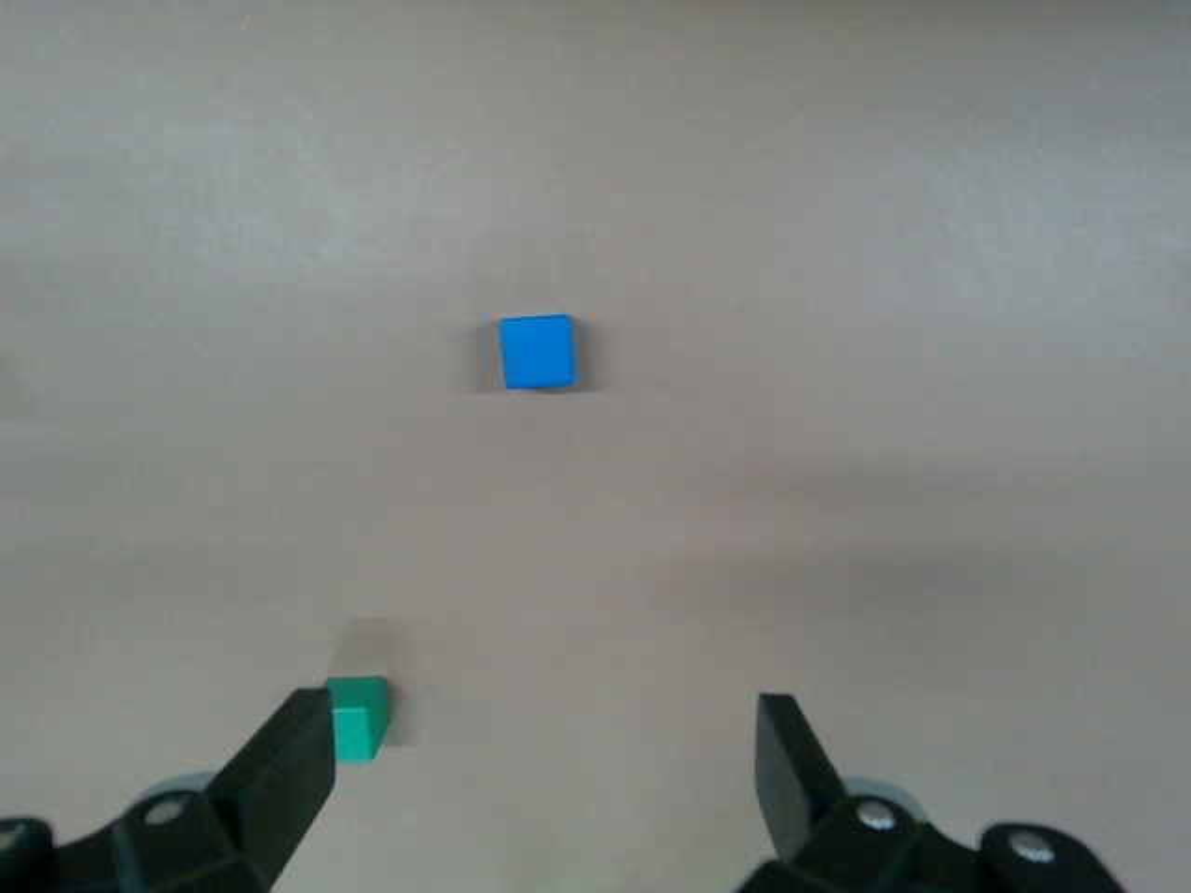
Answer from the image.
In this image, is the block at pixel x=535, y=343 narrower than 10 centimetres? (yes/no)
Yes
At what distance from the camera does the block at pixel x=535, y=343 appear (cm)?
About 51.2 centimetres
